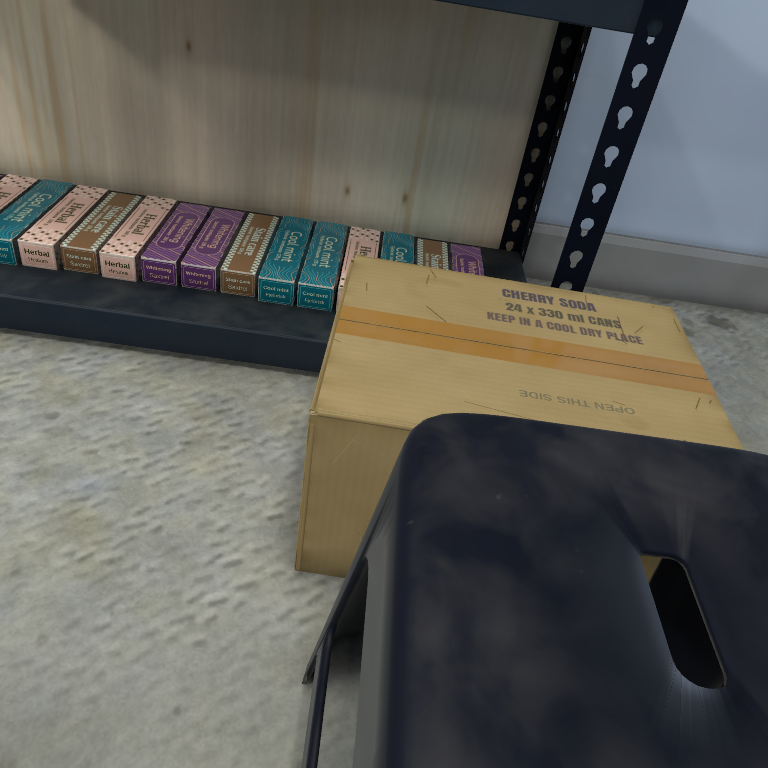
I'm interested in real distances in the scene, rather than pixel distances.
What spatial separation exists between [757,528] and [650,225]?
35.71 inches

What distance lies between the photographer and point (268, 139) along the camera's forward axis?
3.472 feet

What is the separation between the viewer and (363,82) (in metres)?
1.001

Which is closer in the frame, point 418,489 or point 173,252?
point 418,489

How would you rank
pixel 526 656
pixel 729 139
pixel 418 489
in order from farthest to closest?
pixel 729 139 → pixel 418 489 → pixel 526 656

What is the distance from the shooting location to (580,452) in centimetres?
37.9

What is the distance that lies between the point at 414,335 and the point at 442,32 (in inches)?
22.00

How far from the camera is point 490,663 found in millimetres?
270

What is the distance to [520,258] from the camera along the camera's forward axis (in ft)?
3.698

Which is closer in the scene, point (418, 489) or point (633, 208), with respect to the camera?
point (418, 489)

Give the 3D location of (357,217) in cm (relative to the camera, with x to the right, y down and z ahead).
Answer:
(-4.4, -27.6, 112.9)

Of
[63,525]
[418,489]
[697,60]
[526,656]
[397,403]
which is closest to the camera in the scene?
[526,656]

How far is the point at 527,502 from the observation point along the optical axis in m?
0.344

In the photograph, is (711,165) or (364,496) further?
(711,165)

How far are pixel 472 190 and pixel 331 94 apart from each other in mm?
263

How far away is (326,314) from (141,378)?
248 millimetres

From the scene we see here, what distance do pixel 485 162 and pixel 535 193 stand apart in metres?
0.096

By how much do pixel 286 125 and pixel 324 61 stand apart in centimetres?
11.1

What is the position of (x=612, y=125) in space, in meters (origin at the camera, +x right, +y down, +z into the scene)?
(0.228, -0.258, 0.678)

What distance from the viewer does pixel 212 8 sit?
0.952m

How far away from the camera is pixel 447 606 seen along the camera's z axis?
0.286 m

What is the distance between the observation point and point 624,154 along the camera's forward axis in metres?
0.694

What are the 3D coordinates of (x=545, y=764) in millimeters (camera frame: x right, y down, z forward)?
(57, 135, 242)
